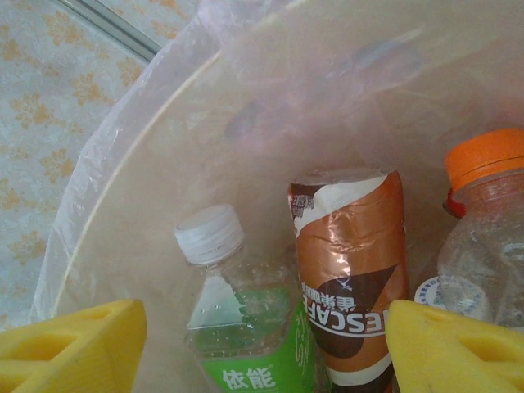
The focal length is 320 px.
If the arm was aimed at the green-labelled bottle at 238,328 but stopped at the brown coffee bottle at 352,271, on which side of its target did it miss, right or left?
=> right
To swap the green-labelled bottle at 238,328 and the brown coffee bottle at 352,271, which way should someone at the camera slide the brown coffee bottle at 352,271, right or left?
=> left
